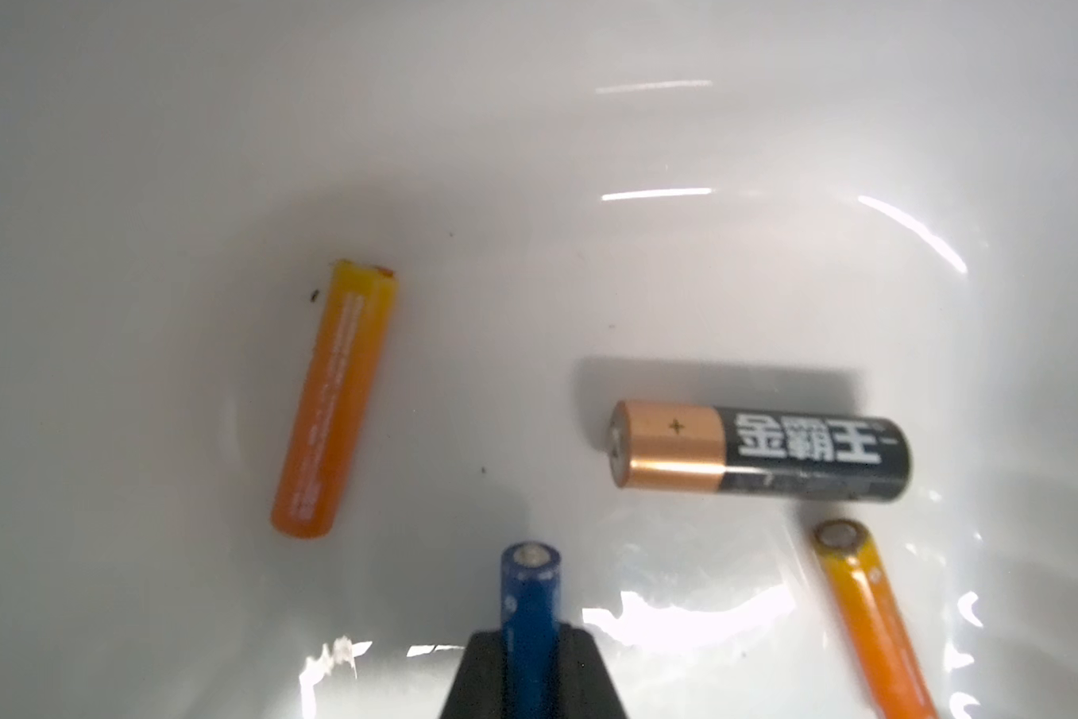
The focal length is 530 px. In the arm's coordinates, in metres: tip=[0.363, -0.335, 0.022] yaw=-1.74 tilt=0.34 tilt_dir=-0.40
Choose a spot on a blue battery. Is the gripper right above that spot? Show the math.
Blue battery: at (532, 564)
Going straight down, the gripper lands at: (530, 635)
Offset right in the image ~ 0.000 m
Offset up in the image ~ 0.015 m
Image right, in the arm's axes = (cos(yaw), sin(yaw)) = (cos(-1.74), sin(-1.74)) = (-0.168, -0.986)
Image up, in the arm's axes = (-sin(yaw), cos(yaw)) = (0.986, -0.168)
Move = offset right * image right + offset up * image up = 0.000 * (-0.168, -0.986) + 0.015 * (0.986, -0.168) = (0.015, -0.003) m
New position = tip + move = (0.363, -0.335) + (0.015, -0.003) = (0.378, -0.338) m
Length of the move = sqrt(0.015**2 + (-0.003)**2) = 0.015 m
Lined up (within 0.02 m)? 0.015 < 0.02, so yes
